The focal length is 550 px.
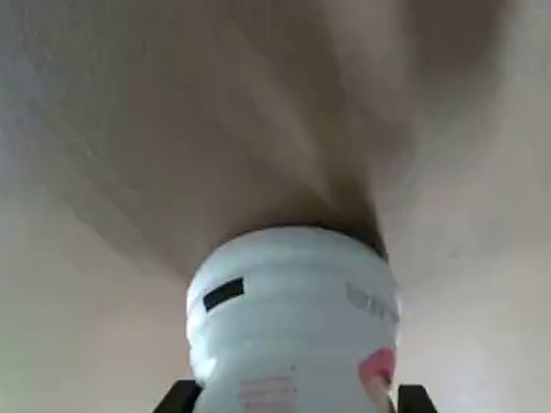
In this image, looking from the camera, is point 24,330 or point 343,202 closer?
point 343,202

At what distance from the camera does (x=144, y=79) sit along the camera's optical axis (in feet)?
0.36

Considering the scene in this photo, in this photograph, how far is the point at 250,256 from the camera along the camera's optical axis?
0.14 m

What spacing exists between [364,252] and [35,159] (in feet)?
0.27

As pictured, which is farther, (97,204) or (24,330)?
(24,330)

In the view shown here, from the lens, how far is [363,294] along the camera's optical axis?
137mm

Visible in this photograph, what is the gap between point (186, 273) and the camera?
0.17 metres

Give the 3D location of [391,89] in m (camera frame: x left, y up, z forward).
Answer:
(-0.024, 0.024, 0.111)

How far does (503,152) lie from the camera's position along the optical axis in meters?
0.12

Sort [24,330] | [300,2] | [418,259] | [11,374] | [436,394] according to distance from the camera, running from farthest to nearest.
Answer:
[436,394], [11,374], [24,330], [418,259], [300,2]

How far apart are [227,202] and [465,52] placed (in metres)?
0.07

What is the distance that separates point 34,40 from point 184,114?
3.0 centimetres

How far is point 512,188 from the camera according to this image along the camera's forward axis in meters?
0.14

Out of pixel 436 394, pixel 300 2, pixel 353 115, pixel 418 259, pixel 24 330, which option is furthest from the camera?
pixel 436 394

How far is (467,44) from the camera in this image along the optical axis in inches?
4.02

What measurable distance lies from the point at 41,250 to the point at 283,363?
0.08 meters

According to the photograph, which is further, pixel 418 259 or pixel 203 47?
pixel 418 259

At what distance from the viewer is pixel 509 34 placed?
10.0 cm

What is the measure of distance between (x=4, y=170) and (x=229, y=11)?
2.71 inches

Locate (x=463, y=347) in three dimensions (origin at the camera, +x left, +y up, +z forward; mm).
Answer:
(-76, -57, 213)

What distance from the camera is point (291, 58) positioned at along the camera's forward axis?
0.11 m

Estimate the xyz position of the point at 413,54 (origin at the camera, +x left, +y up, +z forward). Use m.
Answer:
(-0.027, 0.029, 0.104)

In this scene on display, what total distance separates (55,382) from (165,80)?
0.578 feet
